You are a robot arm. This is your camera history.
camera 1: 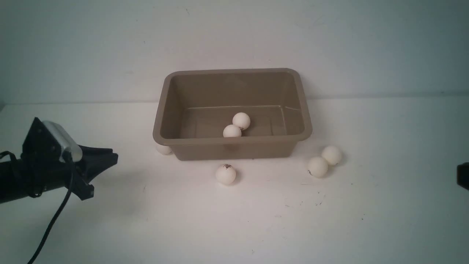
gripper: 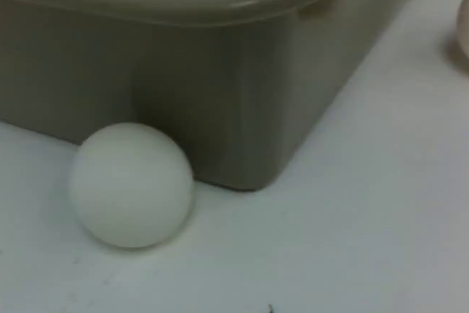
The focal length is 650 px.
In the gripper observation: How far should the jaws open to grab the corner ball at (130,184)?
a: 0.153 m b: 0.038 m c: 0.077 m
b
